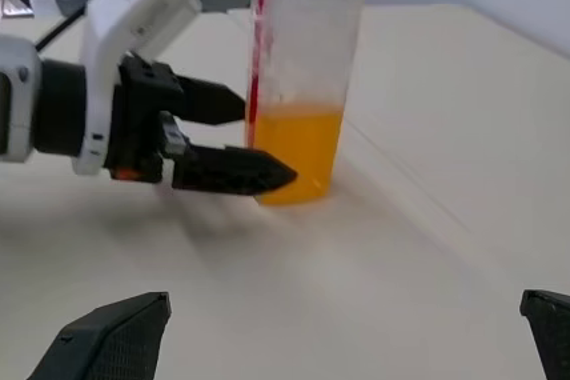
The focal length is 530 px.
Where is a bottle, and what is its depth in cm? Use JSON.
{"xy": [305, 74], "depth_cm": 29.4}
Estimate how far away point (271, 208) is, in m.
0.339
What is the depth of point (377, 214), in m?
0.348
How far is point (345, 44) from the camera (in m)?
0.292
